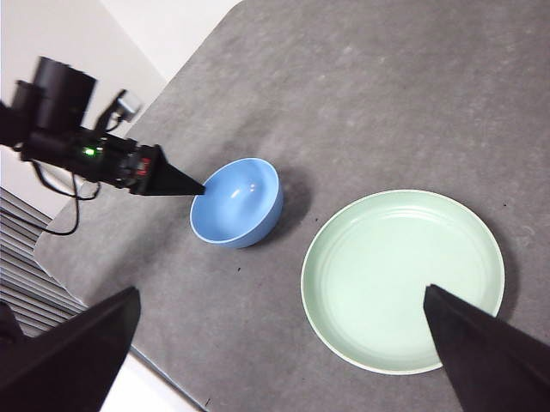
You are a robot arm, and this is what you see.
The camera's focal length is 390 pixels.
Relative to where the hand is now, is the blue bowl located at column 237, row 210 left or right?
A: right
B: left
B: left
Tell me the along-axis distance from the gripper's tips to the green plate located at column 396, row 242.
A: 12.9 cm
B: 2.8 cm
C: 27.8 cm
D: 6.0 cm
C: 27.8 cm
What left-right shift would put the TCP in line with the green plate?
A: 12.6 cm to the right
B: 12.6 cm to the left
A: 12.6 cm to the right
Along the line the hand is pointing, how far ahead of the fingertips does the blue bowl lie?
A: 22.1 cm
B: 40.6 cm
B: 40.6 cm
